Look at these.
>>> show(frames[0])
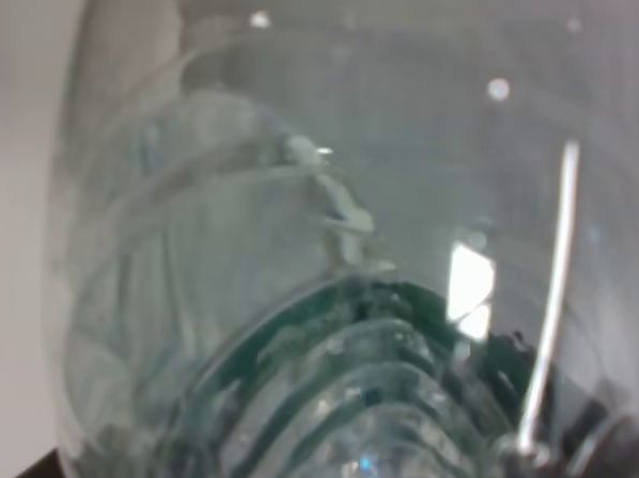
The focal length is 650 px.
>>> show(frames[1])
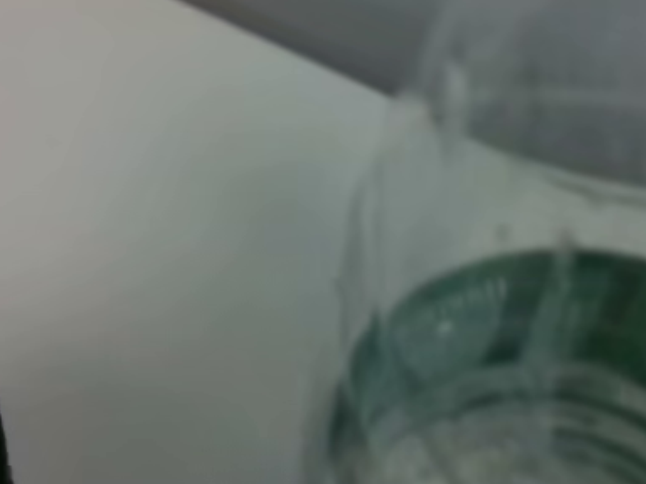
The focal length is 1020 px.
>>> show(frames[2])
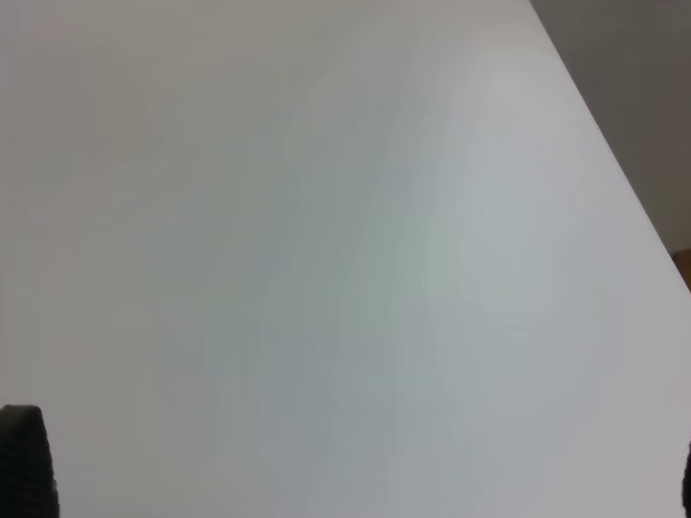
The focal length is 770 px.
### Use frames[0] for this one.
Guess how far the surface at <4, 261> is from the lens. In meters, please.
0.21

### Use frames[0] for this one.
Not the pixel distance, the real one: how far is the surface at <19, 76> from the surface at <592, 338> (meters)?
0.21

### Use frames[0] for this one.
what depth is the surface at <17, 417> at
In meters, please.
0.22

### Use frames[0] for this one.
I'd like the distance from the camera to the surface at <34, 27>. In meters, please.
0.22

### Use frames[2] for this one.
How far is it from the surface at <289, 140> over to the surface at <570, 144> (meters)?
0.18

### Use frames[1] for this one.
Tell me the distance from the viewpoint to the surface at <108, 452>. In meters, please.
0.19

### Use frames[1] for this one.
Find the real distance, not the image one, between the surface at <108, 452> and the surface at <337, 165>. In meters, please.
0.09

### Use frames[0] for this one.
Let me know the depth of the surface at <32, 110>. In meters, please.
0.22

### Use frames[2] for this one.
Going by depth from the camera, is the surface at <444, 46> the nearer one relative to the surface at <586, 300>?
no

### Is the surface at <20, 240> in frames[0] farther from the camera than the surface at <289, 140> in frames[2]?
no

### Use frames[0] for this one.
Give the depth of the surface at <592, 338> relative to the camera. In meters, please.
0.22

